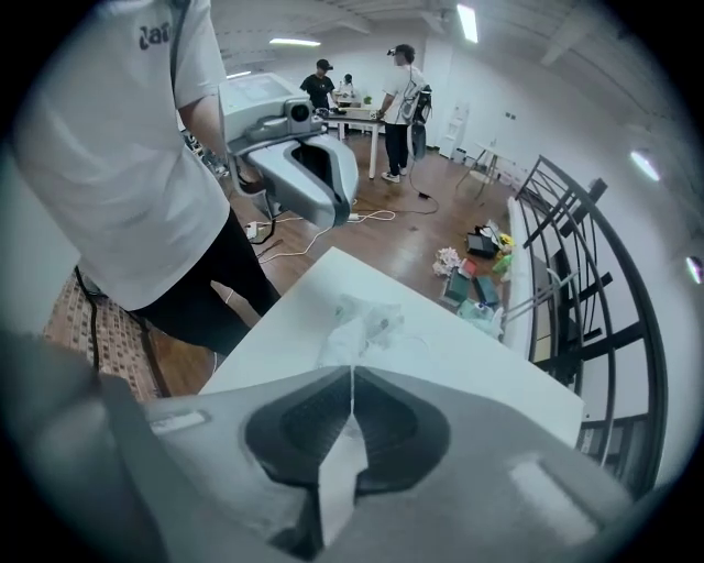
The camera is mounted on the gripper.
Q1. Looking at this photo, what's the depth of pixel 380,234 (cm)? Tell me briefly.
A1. From the lens, pixel 380,234 is about 152.3 cm away.

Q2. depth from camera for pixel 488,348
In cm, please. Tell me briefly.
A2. Pixel 488,348 sits 25.1 cm from the camera.

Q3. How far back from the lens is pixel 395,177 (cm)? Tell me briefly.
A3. Pixel 395,177 sits 206.7 cm from the camera.

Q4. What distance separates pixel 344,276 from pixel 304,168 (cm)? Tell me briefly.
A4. As the crow flies, pixel 344,276 to pixel 304,168 is 22.3 cm.

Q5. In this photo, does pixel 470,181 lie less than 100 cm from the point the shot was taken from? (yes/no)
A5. no

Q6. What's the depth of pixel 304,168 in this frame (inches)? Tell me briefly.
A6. Measured from the camera, pixel 304,168 is 4.6 in away.

